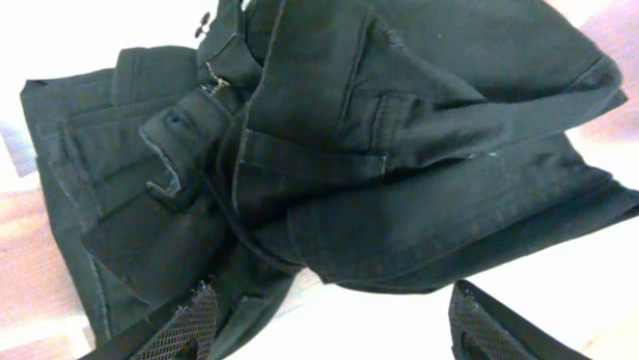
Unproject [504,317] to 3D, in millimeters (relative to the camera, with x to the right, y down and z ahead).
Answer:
(38, 29, 69)

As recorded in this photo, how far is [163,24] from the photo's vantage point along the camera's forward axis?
0.767ft

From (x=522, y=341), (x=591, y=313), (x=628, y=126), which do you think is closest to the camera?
(x=522, y=341)

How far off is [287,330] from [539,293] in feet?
0.547

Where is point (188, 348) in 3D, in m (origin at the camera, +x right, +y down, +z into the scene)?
(-0.032, 0.041, 0.082)

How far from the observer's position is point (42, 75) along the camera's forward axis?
226mm

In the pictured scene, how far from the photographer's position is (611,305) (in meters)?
0.216

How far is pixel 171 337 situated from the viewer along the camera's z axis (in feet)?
0.241

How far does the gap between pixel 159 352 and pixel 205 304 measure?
0.024m

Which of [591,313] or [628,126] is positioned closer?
[591,313]

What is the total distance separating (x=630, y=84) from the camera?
0.793ft

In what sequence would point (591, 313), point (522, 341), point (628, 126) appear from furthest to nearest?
1. point (628, 126)
2. point (591, 313)
3. point (522, 341)

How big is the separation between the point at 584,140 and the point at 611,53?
0.074m

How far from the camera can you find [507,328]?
0.214ft

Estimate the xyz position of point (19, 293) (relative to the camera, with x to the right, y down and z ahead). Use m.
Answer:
(-0.183, 0.069, 0.207)

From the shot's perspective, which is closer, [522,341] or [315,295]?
[522,341]

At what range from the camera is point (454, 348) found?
0.080 m

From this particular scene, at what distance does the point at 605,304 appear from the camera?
0.709ft

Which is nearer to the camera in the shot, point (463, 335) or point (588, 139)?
point (463, 335)

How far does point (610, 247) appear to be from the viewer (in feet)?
0.730

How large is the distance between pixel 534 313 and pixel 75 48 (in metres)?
0.355

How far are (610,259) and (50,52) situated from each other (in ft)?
1.329

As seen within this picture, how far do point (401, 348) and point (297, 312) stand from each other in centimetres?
7.0
